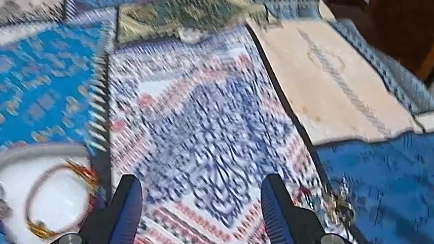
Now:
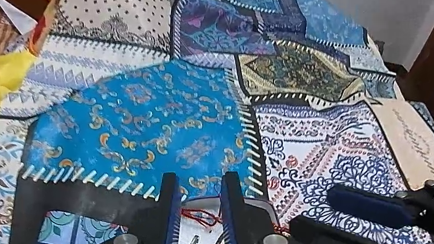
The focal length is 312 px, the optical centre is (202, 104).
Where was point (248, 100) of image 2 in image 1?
[113, 47]
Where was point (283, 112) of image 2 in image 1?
[143, 52]
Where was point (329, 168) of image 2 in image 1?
[183, 100]
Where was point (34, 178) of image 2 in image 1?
out of view
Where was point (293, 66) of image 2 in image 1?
[179, 6]
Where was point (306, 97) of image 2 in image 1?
[179, 33]
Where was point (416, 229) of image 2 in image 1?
[291, 161]
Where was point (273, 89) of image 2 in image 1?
[147, 32]
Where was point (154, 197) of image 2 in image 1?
out of view
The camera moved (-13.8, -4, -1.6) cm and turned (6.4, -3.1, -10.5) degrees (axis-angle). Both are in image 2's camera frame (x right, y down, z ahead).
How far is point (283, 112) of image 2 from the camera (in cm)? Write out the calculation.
Match in image 1: (143, 52)
Lens distortion: small
Corrected for the turn = (143, 52) rotated by (-6.4, 3.1, 10.5) degrees = (168, 79)
Shift in x = 168 - 283 = -115 px
Pixels from centre = 168 - 202 = -34 px
Depth = (focal length * move right - pixels from centre * move ahead) / shift = (312 * (-13.8) - (-34) * (-1.6)) / (-115) = (-4305.6 - 54.4) / (-115) = -4360 / (-115) = 37.9 cm
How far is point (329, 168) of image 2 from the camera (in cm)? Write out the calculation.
Match in image 1: (183, 100)
Lens distortion: too large to triangulate
Estimated depth ≈ 30.5 cm
